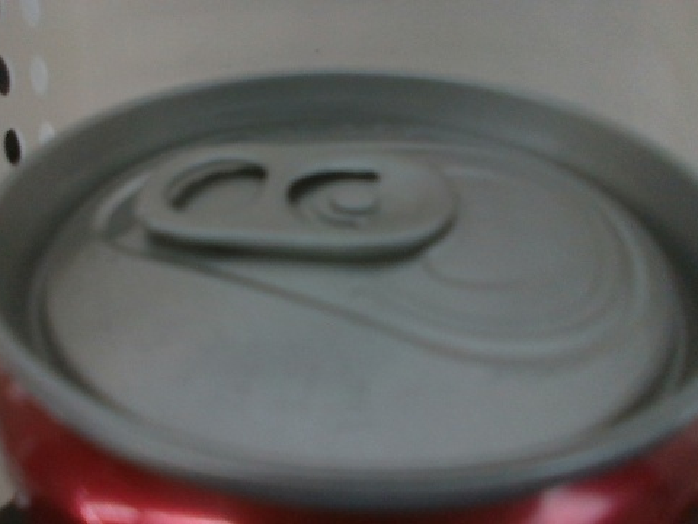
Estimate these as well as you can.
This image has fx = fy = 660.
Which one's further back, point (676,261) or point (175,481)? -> Point (676,261).
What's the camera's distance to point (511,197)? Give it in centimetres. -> 19.3 centimeters.
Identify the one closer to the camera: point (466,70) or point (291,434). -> Point (291,434).
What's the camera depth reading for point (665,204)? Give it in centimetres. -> 18.7 centimeters.
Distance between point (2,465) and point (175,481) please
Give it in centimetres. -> 5.4 centimeters.
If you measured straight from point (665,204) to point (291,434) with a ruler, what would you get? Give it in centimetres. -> 12.2 centimeters.
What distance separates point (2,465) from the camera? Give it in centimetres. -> 13.5 centimeters.
